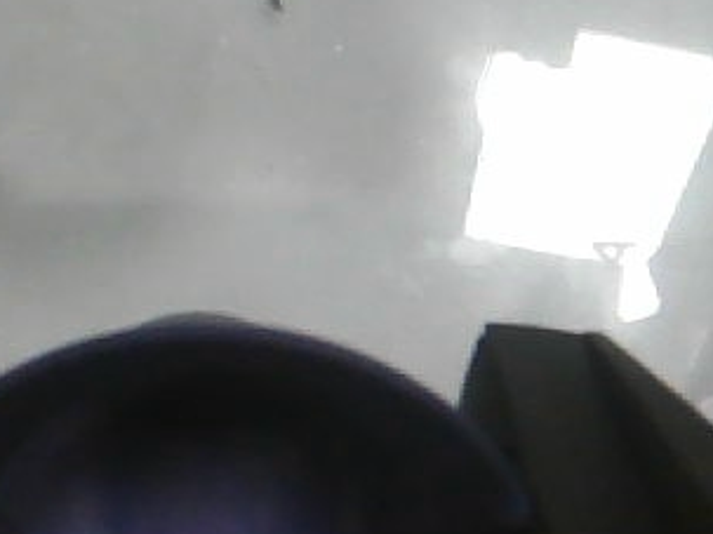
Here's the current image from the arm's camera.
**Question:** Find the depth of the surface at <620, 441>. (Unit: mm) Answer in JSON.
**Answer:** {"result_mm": 101}

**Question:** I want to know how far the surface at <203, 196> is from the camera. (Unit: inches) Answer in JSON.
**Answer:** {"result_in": 5.9}

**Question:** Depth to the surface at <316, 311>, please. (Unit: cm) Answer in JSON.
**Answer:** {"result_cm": 16.1}

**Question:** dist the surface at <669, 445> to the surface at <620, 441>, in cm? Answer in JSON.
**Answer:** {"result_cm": 0.7}

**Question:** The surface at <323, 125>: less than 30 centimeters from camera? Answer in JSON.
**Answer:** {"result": true}

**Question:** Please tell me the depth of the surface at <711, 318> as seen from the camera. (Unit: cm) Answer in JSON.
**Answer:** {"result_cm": 16.5}

